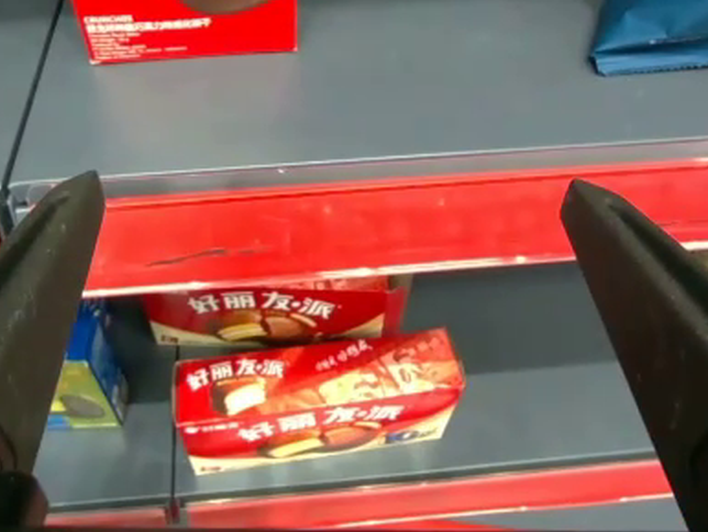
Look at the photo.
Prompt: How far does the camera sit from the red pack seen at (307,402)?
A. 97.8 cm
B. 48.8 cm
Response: B. 48.8 cm

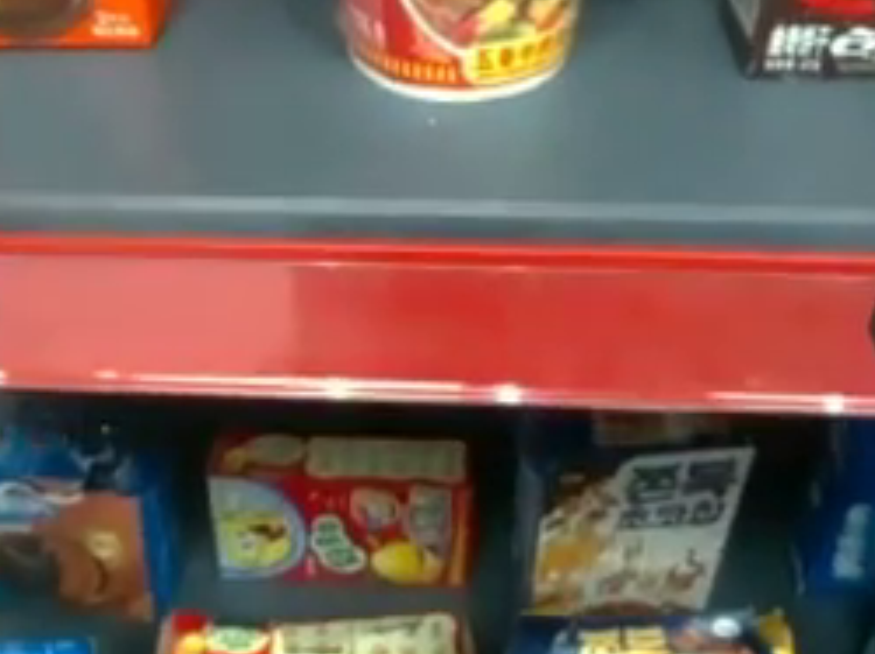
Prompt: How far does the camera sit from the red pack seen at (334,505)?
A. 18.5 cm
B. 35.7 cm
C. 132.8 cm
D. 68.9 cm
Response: D. 68.9 cm

